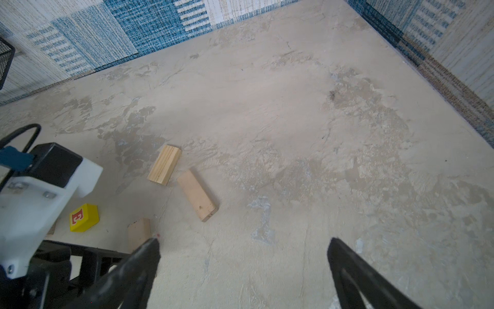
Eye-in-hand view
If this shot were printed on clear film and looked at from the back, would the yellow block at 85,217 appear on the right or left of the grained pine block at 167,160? right
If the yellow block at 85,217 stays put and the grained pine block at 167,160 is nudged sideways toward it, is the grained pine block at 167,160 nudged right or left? left
